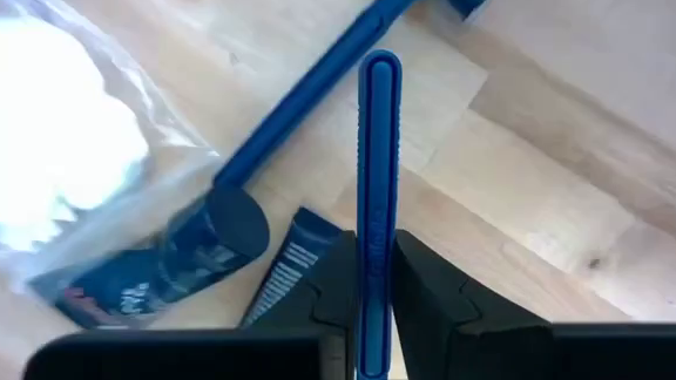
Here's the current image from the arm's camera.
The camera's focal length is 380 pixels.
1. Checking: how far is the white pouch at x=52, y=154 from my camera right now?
137 millimetres
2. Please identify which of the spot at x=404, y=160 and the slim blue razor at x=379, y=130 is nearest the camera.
the slim blue razor at x=379, y=130
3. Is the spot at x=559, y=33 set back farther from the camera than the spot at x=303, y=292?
yes
